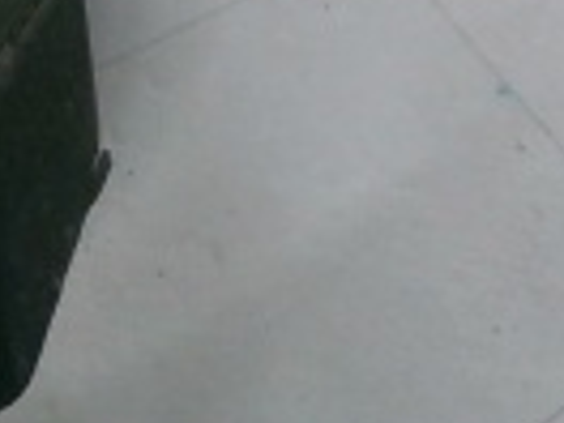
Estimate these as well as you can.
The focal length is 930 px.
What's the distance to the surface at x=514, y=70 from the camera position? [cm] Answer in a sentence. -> From the viewpoint of this photo, the surface at x=514, y=70 is 17.1 cm away.
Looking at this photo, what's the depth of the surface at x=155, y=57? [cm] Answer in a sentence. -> From where the picture was taken, the surface at x=155, y=57 is about 17.3 cm away.
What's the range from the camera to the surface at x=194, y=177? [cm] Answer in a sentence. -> Relative to the camera, the surface at x=194, y=177 sits at a depth of 16.2 cm.
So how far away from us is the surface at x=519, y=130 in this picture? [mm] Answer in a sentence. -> The surface at x=519, y=130 appears at a camera distance of 166 mm.
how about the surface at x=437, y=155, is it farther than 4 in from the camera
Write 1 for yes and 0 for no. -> 1
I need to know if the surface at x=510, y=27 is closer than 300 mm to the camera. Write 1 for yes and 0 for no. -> 1
